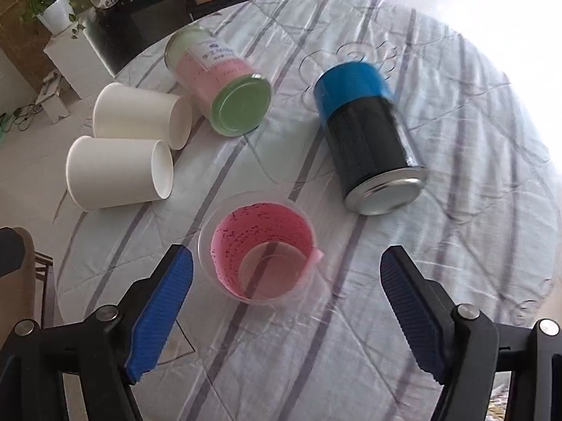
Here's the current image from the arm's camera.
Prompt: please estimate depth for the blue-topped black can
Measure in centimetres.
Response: Roughly 19.2cm.

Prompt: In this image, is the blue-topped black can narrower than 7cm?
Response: Yes.

